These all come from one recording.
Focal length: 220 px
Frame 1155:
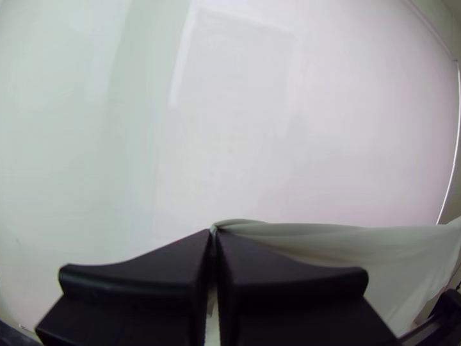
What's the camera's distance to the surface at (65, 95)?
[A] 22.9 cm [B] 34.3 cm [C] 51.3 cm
[B]
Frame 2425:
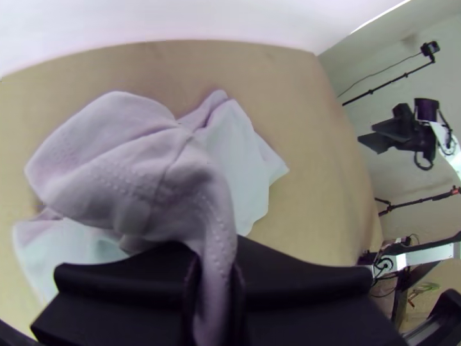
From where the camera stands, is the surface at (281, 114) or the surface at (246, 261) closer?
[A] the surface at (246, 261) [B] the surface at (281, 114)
[A]
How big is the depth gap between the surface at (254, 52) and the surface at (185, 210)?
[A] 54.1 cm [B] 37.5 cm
[B]
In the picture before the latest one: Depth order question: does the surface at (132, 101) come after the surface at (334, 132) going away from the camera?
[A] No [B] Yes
[A]
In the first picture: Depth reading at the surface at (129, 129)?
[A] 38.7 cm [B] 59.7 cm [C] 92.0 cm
[A]
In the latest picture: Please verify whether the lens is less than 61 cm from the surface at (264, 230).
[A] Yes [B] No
[A]
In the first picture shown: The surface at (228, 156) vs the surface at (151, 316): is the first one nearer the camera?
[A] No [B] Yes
[A]
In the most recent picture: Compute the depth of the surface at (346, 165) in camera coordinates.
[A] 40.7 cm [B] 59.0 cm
[B]
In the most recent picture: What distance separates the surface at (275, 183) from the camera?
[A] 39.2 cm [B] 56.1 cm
[A]
